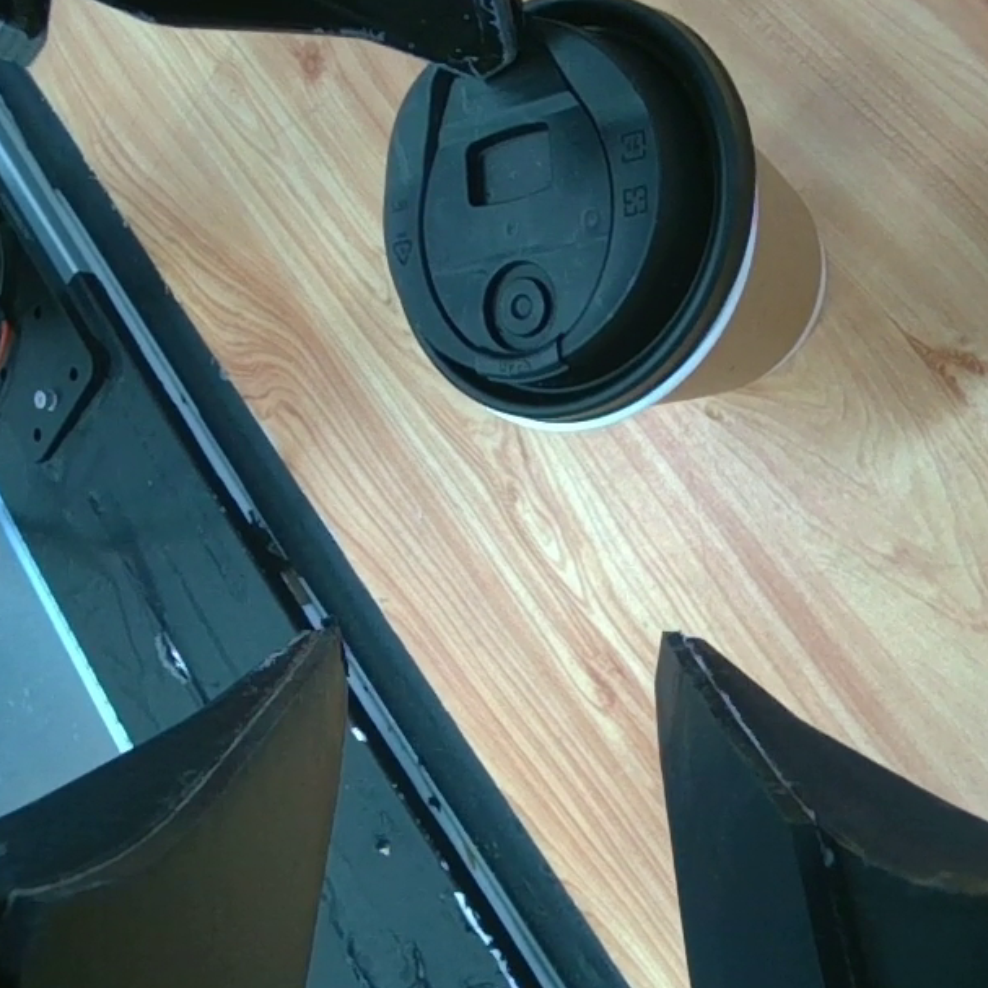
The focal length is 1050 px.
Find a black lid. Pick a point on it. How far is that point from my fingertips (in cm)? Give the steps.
Where the fingertips would meet: pixel (495, 659), depth ≈ 14.9 cm
Black lid: pixel (567, 189), depth ≈ 21.2 cm
Forward = object depth - fingertip depth = 21.2 - 14.9 = 6.3 cm
Right of the fingertips ≈ 1.4 cm
Down from the fingertips ≈ -8.8 cm
Straight-line distance = √(forward² + right² + down²) = √(6.3² + 1.4² + (-8.8)²) = 10.9 cm
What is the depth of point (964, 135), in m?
0.272
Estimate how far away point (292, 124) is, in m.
0.406
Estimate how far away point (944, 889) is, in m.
0.056
